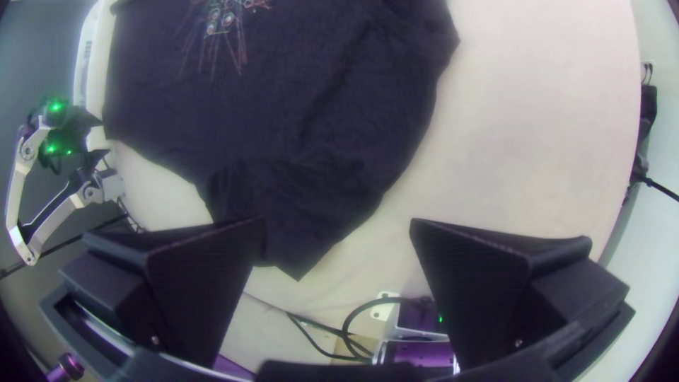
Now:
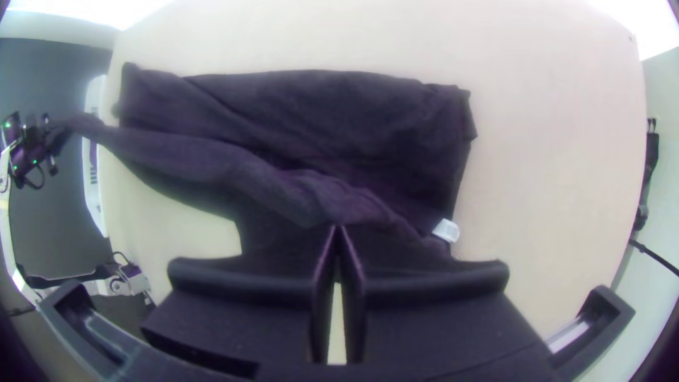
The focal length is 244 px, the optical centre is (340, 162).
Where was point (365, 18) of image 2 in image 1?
out of view
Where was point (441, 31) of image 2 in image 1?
out of view
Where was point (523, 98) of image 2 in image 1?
out of view
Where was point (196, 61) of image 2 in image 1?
out of view
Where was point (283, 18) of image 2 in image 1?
out of view
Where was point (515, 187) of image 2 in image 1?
out of view
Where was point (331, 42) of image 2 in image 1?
out of view
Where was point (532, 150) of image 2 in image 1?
out of view
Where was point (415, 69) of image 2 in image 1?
out of view
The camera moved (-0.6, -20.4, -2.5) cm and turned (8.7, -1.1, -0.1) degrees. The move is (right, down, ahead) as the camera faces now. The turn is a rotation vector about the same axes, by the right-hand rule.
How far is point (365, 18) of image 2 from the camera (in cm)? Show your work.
Same point in image 1: out of view, so can't triangulate
Depth by eye ≈ 22.8 cm
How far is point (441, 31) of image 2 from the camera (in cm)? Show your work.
Same point in image 1: out of view, so can't triangulate
Depth by eye ≈ 20.6 cm
